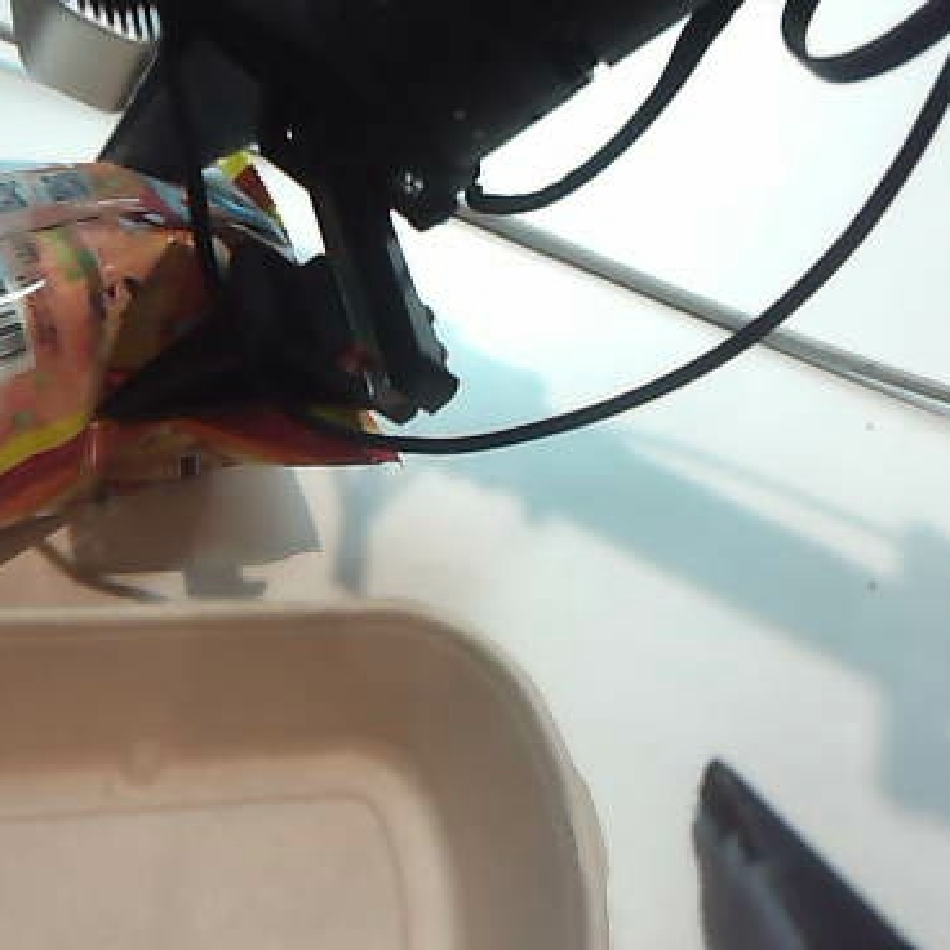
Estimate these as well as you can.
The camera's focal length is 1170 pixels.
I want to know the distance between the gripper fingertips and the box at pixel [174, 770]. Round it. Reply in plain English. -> It's 22 cm.
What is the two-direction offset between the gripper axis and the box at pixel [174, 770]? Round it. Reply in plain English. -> The gripper should go 4 cm to the left and 16 cm down.
